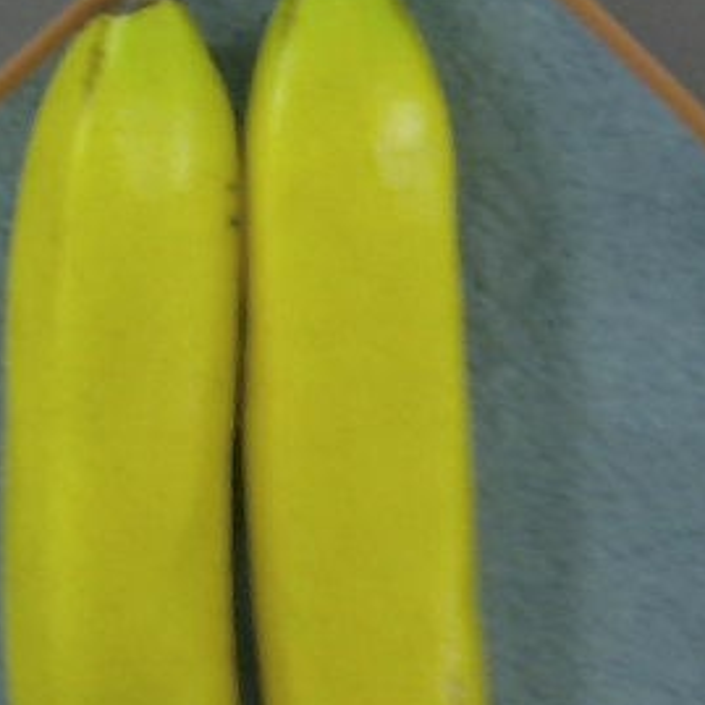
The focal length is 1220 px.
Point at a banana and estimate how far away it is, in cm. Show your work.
Position in the image: (355, 418)
Edges: (245, 410), (467, 394)
Size in pixels = √((467 - 245)² + (410 - 394)²) = 223 px
Real size ≈ 3.5 cm
Depth = focal length × real size / size in pixels = 1220 × 3.5 / 223 = 19.1 cm
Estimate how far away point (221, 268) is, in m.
0.190
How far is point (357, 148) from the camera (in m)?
0.187
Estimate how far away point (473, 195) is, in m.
0.211
